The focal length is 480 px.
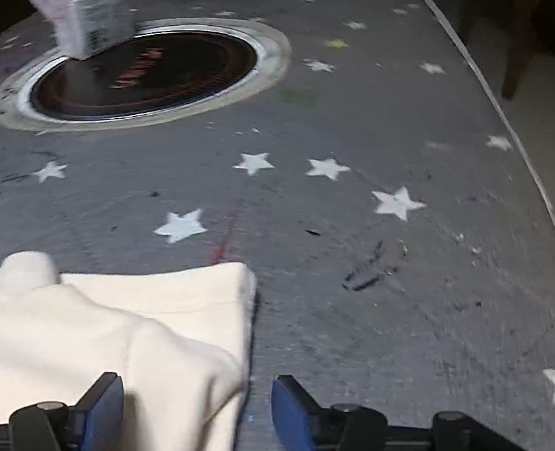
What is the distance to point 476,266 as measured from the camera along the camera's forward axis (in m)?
0.241

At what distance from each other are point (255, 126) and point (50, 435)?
301mm

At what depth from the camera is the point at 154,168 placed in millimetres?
312

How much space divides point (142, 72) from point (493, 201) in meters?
0.352

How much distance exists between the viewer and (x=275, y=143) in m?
0.332

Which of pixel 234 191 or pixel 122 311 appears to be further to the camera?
pixel 234 191

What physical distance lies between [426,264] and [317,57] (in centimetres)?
29.3

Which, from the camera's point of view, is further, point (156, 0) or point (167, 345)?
point (156, 0)

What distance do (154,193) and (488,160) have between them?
0.764 ft

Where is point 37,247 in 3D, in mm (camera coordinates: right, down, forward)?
(-138, 11, 252)

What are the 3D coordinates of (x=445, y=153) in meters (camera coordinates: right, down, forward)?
(0.121, -0.052, 0.325)

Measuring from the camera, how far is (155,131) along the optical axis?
0.352 meters

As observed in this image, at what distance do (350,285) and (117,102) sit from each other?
0.939ft

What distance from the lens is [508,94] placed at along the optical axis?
199.2 cm

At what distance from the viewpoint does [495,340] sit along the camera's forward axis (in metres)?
0.204

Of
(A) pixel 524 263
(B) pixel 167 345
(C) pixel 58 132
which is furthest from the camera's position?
(C) pixel 58 132

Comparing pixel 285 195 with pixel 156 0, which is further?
pixel 156 0

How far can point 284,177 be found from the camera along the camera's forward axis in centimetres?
30.0

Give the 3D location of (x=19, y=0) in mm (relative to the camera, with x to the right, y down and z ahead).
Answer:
(-2044, -1953, 3267)

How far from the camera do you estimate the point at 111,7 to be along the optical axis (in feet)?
1.648

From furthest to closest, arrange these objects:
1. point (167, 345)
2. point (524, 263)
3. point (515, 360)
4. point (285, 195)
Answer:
point (285, 195), point (524, 263), point (515, 360), point (167, 345)

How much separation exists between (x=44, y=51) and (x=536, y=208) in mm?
584

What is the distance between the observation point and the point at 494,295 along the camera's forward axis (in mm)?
225
